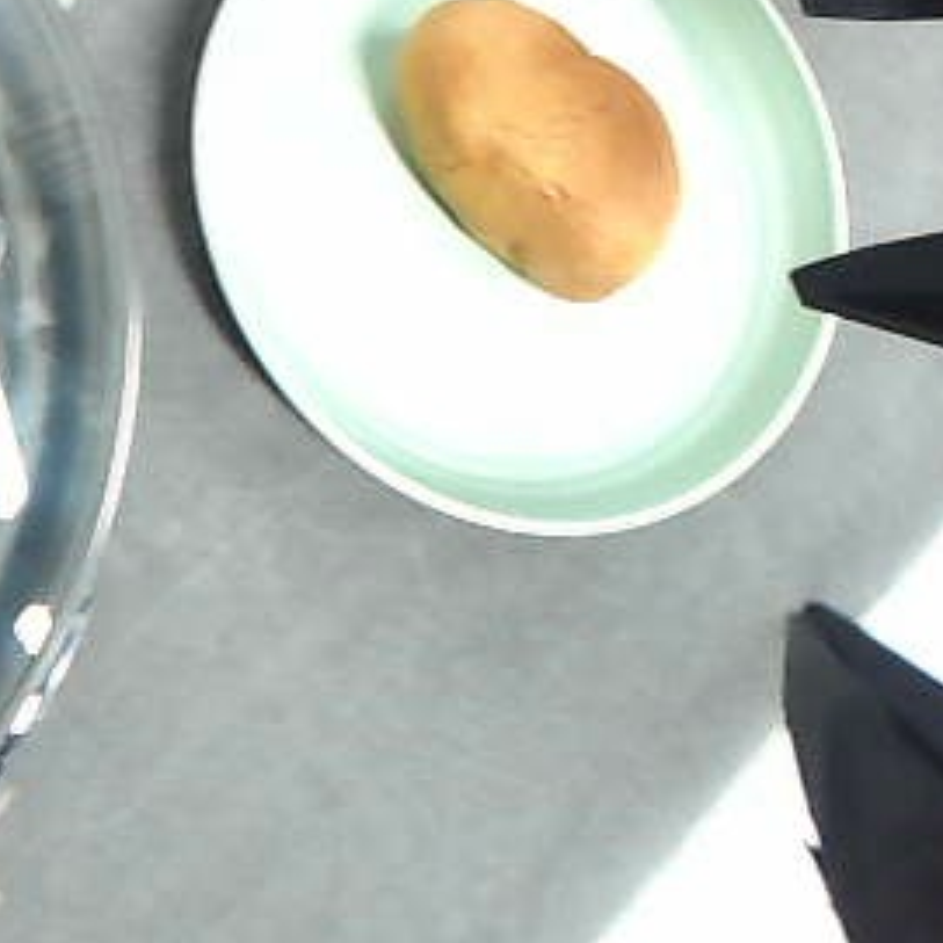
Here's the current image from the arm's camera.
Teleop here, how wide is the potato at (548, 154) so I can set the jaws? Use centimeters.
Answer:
5.9
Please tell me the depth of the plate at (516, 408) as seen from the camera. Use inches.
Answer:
17.8
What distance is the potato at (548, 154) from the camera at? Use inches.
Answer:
16.7
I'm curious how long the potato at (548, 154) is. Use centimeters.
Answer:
8.8
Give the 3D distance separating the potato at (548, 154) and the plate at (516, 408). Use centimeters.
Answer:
7.6
